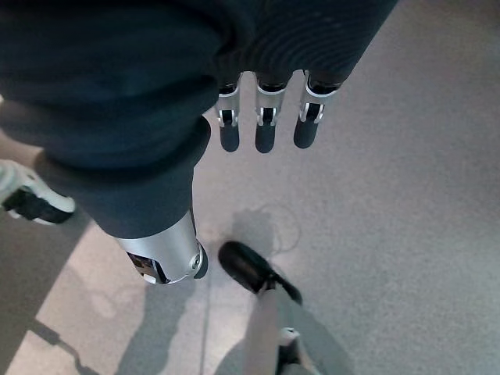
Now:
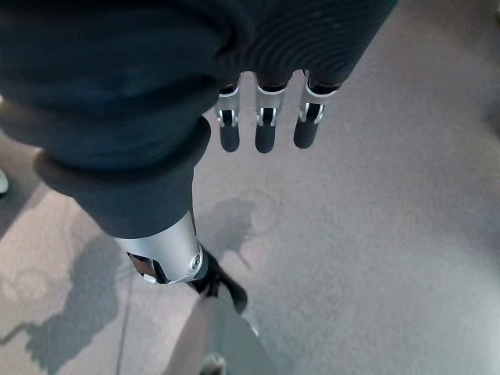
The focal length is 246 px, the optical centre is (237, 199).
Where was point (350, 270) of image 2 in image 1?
[403, 263]
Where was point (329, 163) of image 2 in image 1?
[368, 158]
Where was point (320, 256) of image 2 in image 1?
[370, 251]
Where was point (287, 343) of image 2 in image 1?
[346, 339]
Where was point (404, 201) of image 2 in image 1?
[452, 189]
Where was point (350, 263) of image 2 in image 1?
[402, 256]
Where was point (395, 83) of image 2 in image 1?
[426, 73]
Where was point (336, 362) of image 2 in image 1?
[399, 357]
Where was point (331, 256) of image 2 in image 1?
[382, 250]
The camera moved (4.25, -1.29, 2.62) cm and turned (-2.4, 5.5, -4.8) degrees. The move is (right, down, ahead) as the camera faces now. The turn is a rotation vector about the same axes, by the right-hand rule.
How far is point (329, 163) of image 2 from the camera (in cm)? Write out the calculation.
Match in image 1: (368, 158)
Lens distortion: small
Without the rotation = (368, 158) rotated by (2.4, -5.5, 4.8) degrees = (343, 159)
Disparity in x = 343 - 329 = 14 px
Pixels from centre = 343 - 237 = 106 px
Depth = (focal length * move right - pixels from centre * move ahead) / disparity = (246 * 4.25 - 106 * 2.62) / 14 = (1045.5 - 277.72) / 14 = 767.78 / 14 = 54.8 cm
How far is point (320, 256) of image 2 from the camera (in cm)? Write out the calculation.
Match in image 1: (370, 251)
Lens distortion: small
Without the rotation = (370, 251) rotated by (2.4, -5.5, 4.8) degrees = (336, 248)
Disparity in x = 336 - 320 = 16 px
Pixels from centre = 336 - 237 = 99 px
Depth = (focal length * move right - pixels from centre * move ahead) / disparity = (246 * 4.25 - 99 * 2.62) / 16 = (1045.5 - 259.38) / 16 = 786.12 / 16 = 49.1 cm
